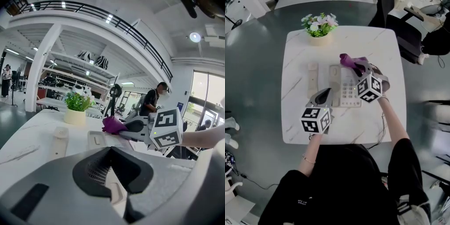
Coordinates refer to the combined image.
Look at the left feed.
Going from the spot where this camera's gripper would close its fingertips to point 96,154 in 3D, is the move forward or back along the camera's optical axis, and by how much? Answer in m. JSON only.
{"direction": "back", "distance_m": 0.033}

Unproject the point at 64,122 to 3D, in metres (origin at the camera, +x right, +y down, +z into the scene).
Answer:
(-0.258, 0.053, 0.307)

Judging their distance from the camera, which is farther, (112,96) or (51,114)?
(112,96)

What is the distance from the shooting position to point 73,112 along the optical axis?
31.2cm

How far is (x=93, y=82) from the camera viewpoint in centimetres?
156.9

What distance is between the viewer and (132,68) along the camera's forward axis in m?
2.579

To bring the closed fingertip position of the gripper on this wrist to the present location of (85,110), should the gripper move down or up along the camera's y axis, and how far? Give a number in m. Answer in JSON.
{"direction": "up", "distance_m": 0.070}

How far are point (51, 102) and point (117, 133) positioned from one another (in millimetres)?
2080

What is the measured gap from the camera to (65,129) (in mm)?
202

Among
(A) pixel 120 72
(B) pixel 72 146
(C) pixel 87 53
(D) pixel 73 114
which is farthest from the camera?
(A) pixel 120 72

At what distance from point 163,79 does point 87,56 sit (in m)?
3.048

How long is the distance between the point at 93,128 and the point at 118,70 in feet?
12.272

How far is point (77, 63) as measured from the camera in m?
1.470

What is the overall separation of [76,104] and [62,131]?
0.164 m

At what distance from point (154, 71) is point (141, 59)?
733 mm

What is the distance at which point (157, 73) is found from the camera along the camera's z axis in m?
2.124

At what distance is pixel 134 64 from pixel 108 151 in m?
3.054

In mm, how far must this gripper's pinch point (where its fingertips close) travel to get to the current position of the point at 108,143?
104

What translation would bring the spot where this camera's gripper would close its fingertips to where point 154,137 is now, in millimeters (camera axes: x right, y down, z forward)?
(87, -1, 19)

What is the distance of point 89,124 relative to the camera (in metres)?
0.397

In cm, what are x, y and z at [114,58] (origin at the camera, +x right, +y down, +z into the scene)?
(10.8, -216.7, 223.1)

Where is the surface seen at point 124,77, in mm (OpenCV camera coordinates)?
(712, -2149, 3742)

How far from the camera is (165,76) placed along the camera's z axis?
2307 mm

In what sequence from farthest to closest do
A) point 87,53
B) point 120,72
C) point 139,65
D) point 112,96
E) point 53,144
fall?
point 120,72 > point 139,65 > point 87,53 > point 112,96 > point 53,144

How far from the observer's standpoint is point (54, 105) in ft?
4.738

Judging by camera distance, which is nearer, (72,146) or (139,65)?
(72,146)

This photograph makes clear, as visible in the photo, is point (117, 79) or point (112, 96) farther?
point (117, 79)
